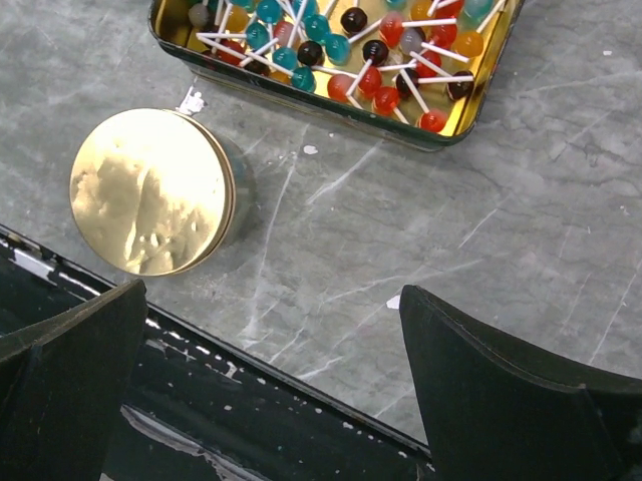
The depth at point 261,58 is 9.3 inches.
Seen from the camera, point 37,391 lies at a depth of 3.3 inches.
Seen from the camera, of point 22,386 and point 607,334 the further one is point 607,334.
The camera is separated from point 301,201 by 10.6 inches.
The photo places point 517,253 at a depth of 10.4 inches.
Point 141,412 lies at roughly 11.2 inches from the camera.
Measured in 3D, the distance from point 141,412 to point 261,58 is 9.4 inches.
